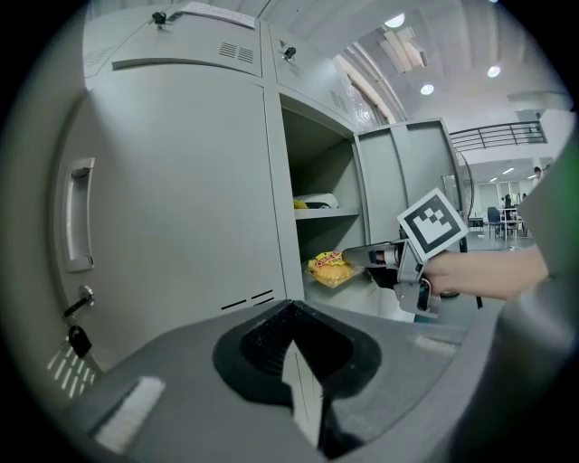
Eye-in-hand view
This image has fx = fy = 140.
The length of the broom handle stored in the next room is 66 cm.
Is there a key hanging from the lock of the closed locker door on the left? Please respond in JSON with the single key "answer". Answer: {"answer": "yes"}
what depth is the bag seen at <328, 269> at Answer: 23.8 centimetres
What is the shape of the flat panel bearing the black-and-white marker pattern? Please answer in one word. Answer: Square
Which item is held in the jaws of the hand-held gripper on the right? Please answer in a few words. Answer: A yellow packaged item
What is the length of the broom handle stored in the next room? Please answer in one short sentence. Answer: The broom handle is 66 cm long.
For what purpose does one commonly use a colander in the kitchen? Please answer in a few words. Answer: Draining water from food
